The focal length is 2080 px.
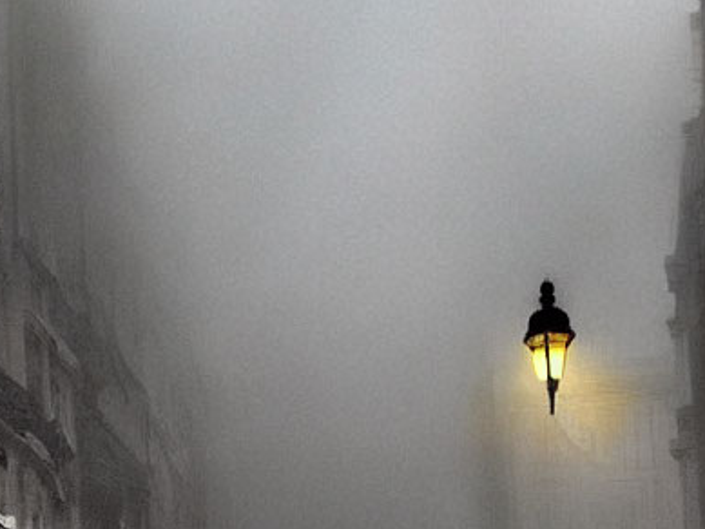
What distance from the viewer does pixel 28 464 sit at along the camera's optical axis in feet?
121

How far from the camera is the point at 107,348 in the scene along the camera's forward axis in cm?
4785

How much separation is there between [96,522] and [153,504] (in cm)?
1057

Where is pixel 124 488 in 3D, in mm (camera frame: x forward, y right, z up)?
(49199, -5386, -5272)

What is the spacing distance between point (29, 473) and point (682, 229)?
22622mm

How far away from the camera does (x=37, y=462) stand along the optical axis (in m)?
37.7

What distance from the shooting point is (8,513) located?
34.5 metres

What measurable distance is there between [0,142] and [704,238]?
58.3 feet

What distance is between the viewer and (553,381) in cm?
1593

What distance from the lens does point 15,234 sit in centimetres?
3869

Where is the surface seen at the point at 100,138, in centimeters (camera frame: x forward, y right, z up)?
(4727, -574, 287)

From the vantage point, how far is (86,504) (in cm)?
4413

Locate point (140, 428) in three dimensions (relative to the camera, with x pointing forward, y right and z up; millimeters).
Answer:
(53819, -5476, -4230)

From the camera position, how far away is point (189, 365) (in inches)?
2642

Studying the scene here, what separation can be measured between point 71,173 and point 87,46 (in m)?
2.79

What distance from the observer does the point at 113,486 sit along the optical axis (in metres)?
47.4
